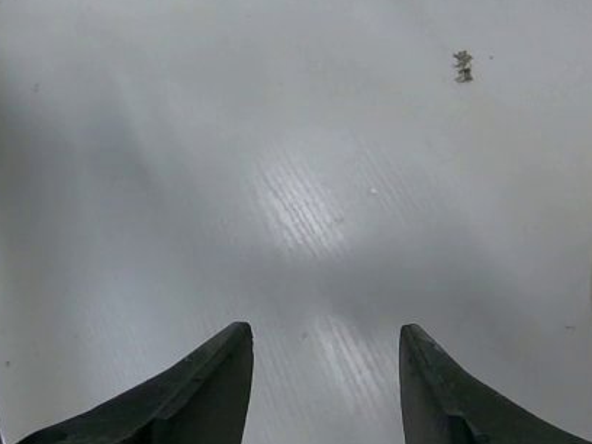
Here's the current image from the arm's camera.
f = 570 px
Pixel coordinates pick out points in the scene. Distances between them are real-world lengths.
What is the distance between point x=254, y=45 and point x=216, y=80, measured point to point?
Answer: 4.2 centimeters
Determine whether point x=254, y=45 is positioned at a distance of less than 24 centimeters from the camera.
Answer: no
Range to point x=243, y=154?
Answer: 42.0 centimeters
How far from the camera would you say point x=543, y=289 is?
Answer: 33.7 centimeters
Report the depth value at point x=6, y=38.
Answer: 51.6 centimeters
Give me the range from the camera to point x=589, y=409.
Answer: 30.1 centimeters
